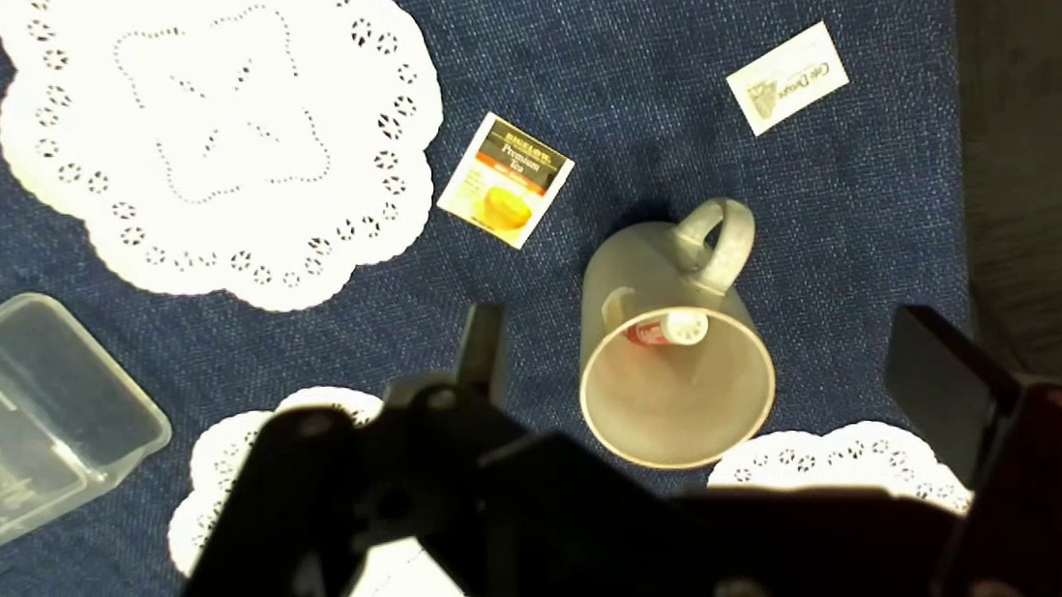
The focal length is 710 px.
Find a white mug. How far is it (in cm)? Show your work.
Location: (629, 272)
Edge pixels: (654, 221), (688, 467)
Size in the image = √((688 − 654)² + (467 − 221)²) = 248 px
Actual size ≈ 13.5 cm
Distance = focal length × actual size ÷ size in the image = 710 × 13.5 ÷ 248 = 38.6 cm
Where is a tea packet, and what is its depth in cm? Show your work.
Location: (505, 182)
Edge pixels: (480, 229), (531, 137)
Size in the image = √((531 − 480)² + (229 − 137)²) = 105 px
Actual size ≈ 6.3 cm
Distance = focal length × actual size ÷ size in the image = 710 × 6.3 ÷ 105 = 42.6 cm
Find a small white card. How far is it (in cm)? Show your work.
Location: (788, 78)
Edge pixels: (740, 107), (836, 50)
Size in the image = √((836 − 740)² + (107 − 50)²) = 112 px
Actual size ≈ 5.8 cm
Distance = focal length × actual size ÷ size in the image = 710 × 5.8 ÷ 112 = 36.8 cm
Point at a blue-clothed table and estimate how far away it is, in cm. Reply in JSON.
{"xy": [856, 210], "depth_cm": 42.3}
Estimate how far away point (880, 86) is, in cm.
39.3
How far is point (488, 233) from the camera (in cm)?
42.8
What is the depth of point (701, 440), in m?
0.36
